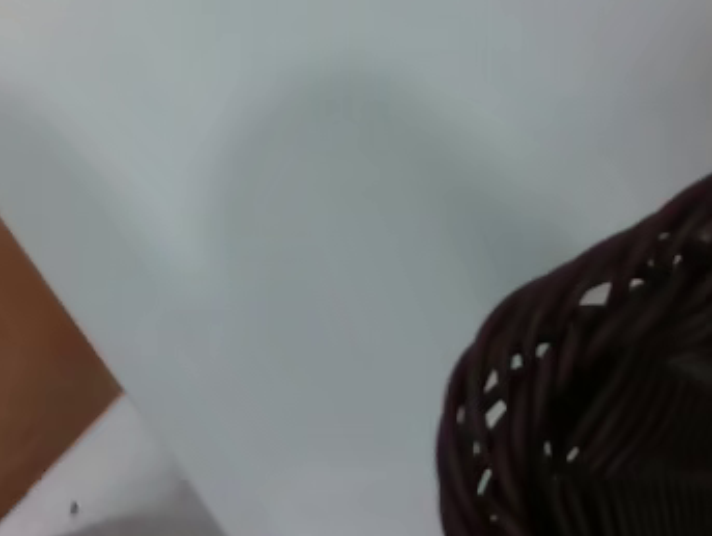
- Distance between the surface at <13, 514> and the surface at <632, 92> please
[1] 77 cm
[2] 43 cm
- 1
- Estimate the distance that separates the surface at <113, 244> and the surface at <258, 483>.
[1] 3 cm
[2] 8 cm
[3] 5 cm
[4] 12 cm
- 2
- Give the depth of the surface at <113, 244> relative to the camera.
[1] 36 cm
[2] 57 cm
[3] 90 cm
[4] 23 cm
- 1
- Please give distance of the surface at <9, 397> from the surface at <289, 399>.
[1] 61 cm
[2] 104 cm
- 2
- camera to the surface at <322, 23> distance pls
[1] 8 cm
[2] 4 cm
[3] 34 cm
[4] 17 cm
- 3
